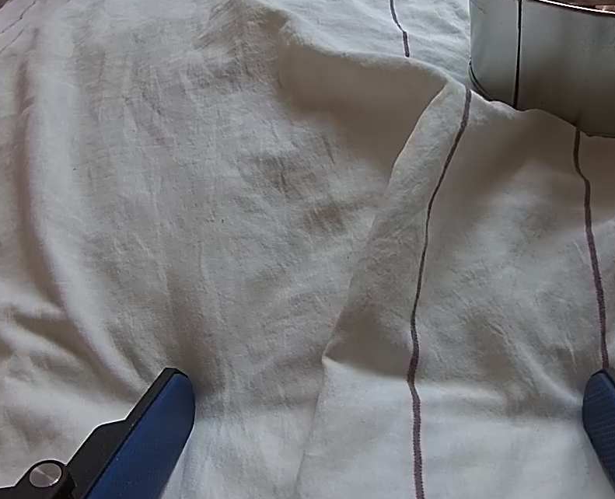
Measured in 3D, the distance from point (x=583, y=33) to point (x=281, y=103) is 10.5 cm.
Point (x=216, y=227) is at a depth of 13.3 cm.
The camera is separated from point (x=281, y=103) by 15.9 cm.
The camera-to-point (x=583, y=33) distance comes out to 12.5 cm.
